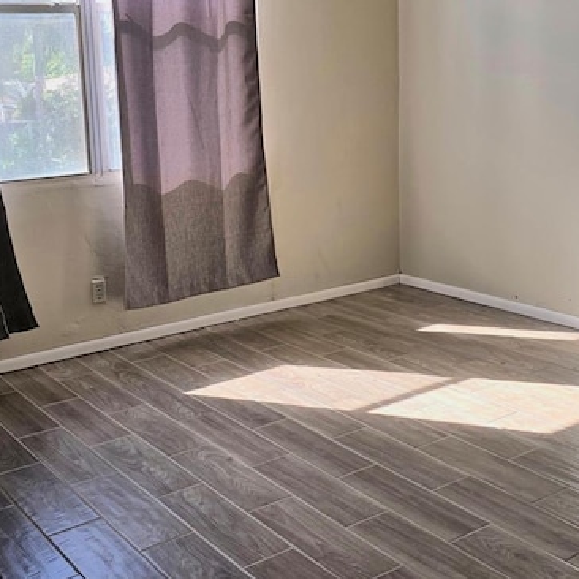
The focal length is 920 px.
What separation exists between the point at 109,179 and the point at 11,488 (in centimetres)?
169

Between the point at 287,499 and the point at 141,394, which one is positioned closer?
the point at 287,499

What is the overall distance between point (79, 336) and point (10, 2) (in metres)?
1.54

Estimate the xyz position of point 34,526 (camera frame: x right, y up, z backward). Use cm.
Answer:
(-76, -70, -276)

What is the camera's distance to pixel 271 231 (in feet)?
15.5

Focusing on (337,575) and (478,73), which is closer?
(337,575)

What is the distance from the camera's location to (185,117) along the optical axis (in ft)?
14.0

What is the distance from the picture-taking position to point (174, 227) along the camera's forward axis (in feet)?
14.3

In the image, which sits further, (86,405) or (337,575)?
(86,405)

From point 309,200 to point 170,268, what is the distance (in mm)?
976

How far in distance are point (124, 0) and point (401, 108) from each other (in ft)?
6.11

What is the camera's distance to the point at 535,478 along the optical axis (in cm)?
297

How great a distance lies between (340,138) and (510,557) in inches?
116

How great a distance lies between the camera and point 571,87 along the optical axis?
4.28m

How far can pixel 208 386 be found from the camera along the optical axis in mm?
3869

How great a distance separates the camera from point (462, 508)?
2794 millimetres

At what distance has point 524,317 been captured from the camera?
4691mm

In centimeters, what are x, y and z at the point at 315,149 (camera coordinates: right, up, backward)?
(14, 76, -494)

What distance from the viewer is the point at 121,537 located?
268 centimetres

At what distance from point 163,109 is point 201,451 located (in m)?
1.72

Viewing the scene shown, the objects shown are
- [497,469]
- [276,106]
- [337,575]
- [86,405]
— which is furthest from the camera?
[276,106]

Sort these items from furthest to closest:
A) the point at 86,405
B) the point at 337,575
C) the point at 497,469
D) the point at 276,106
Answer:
the point at 276,106
the point at 86,405
the point at 497,469
the point at 337,575

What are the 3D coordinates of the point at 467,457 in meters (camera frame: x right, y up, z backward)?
(0.59, -0.56, -3.13)
